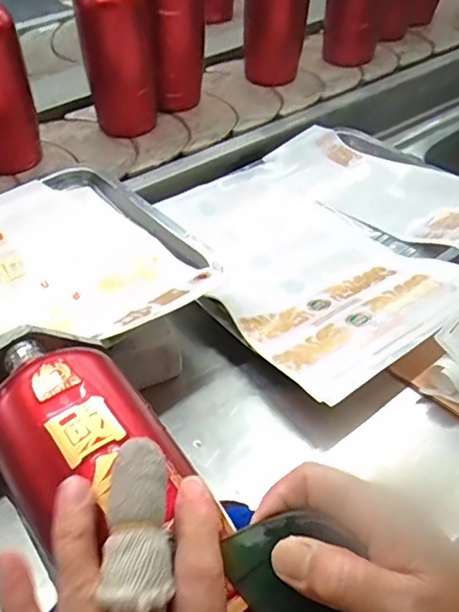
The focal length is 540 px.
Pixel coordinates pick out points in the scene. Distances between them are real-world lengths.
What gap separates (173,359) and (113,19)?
411 millimetres

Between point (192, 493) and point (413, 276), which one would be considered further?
point (413, 276)

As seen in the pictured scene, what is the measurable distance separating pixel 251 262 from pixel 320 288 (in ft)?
0.245

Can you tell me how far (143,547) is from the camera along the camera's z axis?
0.656ft

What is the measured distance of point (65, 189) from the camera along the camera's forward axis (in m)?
0.565

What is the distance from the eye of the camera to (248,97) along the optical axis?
2.594 ft

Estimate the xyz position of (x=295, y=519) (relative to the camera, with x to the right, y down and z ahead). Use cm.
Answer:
(2.9, 9.6, 23.9)

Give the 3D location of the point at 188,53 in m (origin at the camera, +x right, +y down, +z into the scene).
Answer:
(-0.052, -0.316, 0.702)

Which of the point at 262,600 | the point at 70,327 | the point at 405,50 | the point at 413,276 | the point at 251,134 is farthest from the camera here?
the point at 405,50

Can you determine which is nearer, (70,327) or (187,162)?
(70,327)

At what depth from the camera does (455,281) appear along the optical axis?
1.605 ft

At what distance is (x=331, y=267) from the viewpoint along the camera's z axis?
547 millimetres

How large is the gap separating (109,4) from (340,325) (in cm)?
44.1

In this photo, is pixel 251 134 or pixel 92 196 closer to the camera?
pixel 92 196

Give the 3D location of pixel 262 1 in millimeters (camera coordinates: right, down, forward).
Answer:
(42, -406, 759)

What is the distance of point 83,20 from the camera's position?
630 mm

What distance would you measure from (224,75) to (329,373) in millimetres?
591

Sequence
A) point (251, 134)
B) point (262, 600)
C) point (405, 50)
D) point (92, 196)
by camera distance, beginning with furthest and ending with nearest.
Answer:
point (405, 50) → point (251, 134) → point (92, 196) → point (262, 600)

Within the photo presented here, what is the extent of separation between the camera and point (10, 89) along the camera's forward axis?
23.64 inches

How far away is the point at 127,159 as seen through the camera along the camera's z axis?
0.659m

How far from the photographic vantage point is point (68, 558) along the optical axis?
211 millimetres

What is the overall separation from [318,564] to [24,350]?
0.201m

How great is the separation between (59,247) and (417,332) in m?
0.322
